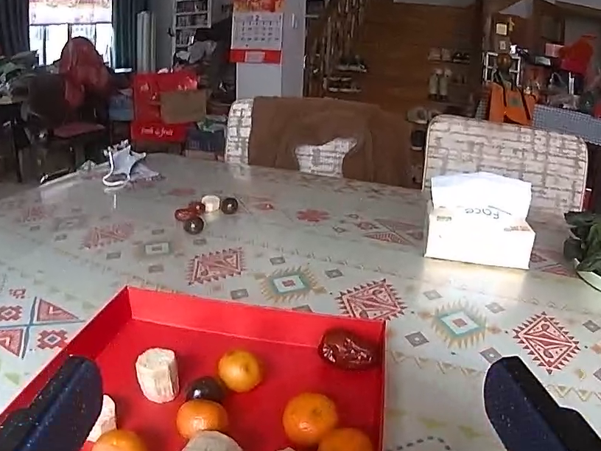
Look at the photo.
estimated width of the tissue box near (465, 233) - 7.1cm
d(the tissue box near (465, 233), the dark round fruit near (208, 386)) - 37.1cm
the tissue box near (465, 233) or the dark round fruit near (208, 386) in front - the dark round fruit
